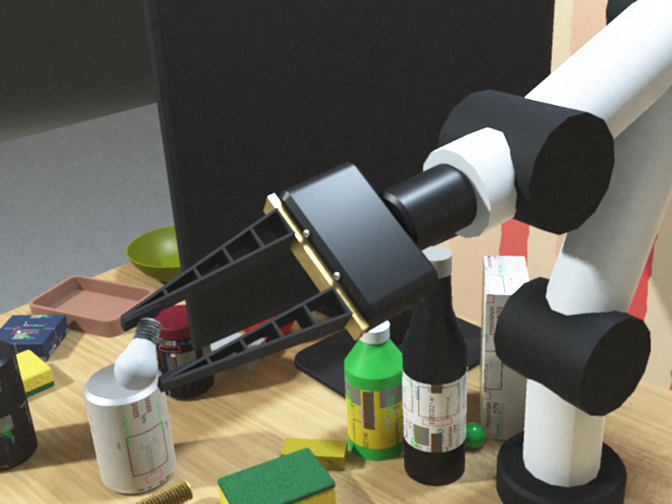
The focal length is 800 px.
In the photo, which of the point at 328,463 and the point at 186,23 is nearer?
the point at 186,23

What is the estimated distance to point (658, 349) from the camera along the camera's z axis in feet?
3.990

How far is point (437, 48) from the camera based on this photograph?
872mm

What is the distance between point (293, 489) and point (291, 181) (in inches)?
11.42

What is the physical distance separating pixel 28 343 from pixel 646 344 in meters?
0.726

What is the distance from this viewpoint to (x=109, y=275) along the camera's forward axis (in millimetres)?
1240

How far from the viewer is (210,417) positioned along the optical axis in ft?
2.919

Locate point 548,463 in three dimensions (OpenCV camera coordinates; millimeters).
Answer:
(186, 185, 707)

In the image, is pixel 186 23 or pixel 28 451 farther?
pixel 28 451

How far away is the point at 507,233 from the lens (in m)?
1.332

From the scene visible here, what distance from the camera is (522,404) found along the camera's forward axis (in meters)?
0.807

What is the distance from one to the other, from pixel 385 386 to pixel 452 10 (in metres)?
0.410

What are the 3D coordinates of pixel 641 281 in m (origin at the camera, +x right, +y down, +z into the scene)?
(0.454, 0.044, 1.198)

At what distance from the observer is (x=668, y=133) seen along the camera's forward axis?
2.038 feet

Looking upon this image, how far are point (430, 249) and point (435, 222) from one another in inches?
7.25

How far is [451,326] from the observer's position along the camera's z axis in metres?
0.715
